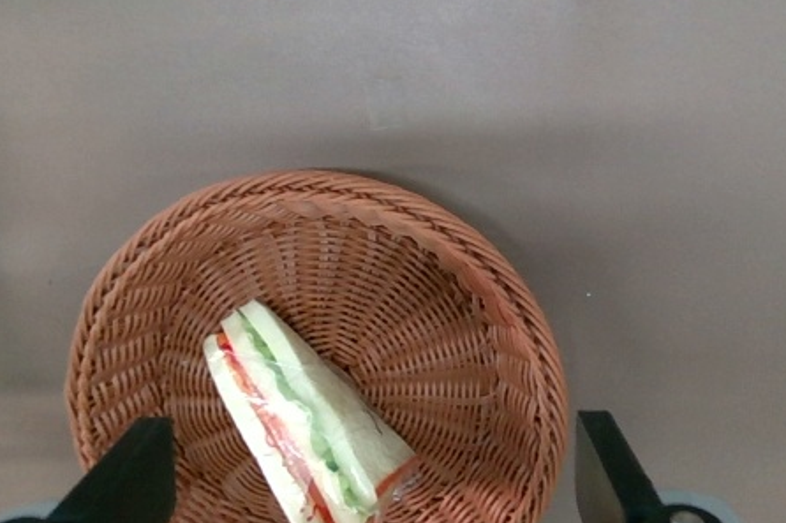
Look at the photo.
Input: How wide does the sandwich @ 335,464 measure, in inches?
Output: 2.7 inches
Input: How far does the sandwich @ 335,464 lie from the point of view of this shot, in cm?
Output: 35.5 centimetres
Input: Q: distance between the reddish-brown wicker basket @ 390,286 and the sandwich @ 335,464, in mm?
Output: 112 millimetres
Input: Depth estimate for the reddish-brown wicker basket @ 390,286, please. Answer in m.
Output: 0.428 metres
